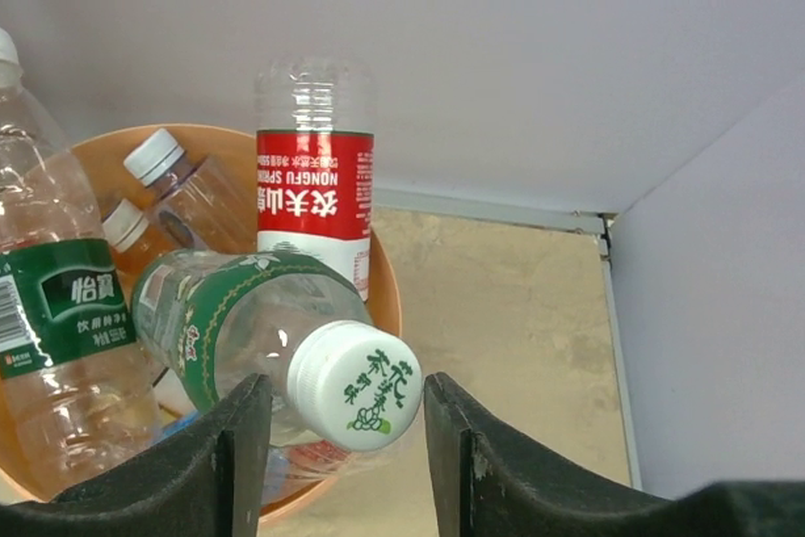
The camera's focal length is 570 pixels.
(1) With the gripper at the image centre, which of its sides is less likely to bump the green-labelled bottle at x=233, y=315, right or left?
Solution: Right.
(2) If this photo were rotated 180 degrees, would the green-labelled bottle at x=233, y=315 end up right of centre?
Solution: Yes.
